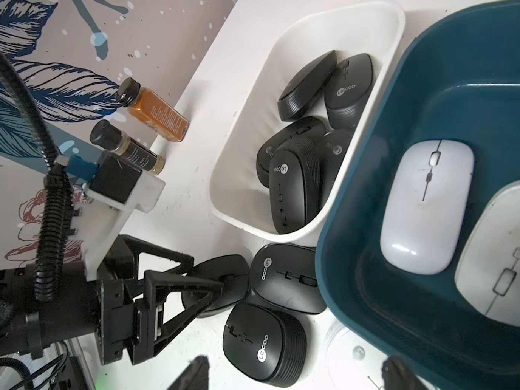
Tip to tip, the white mouse at (x=431, y=186) measures about 4.3 inches.
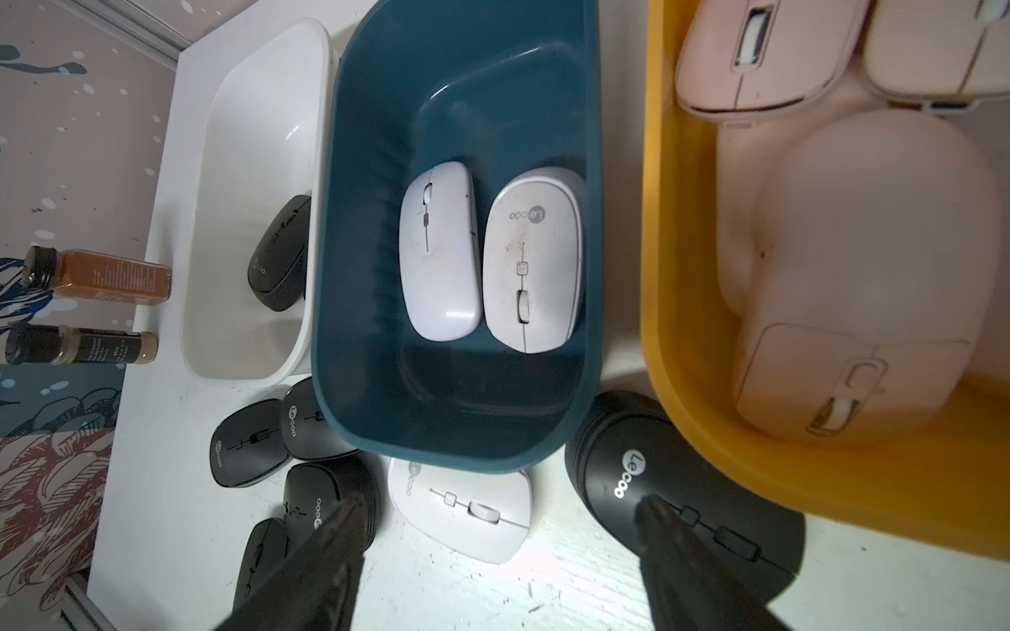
Tip to tip, the stray mouse at (x=440, y=272) measures about 4.2 inches.
